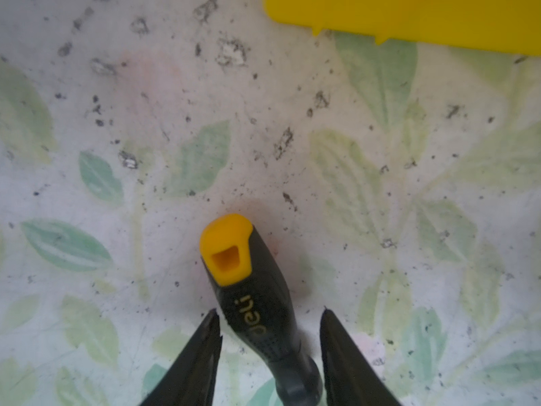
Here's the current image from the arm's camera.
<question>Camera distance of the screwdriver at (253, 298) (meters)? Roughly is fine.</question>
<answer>approximately 0.08 m</answer>
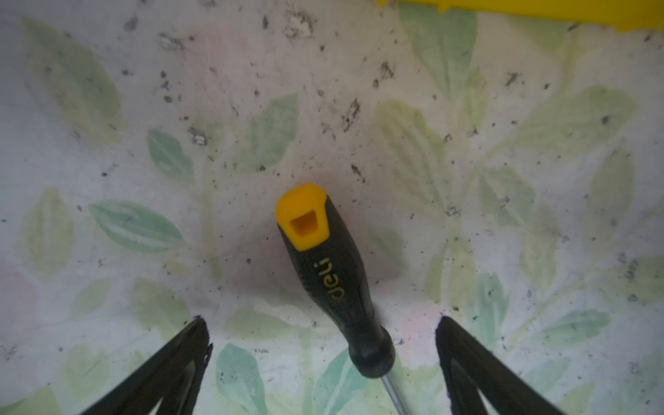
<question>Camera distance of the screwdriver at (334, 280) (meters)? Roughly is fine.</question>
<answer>approximately 0.09 m</answer>
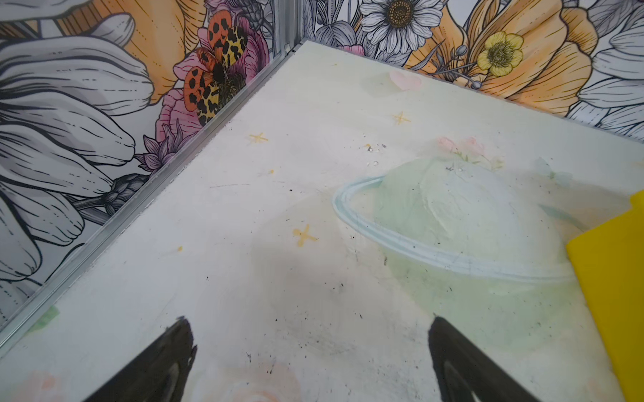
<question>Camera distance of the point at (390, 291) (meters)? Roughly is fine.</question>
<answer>approximately 0.21 m</answer>
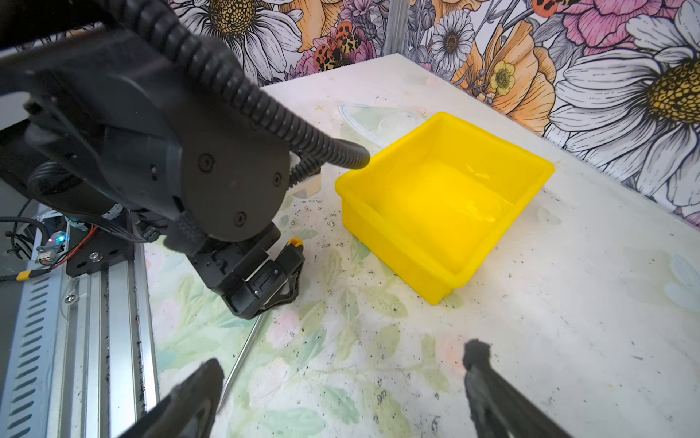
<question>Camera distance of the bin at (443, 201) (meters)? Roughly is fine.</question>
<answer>approximately 0.38 m</answer>
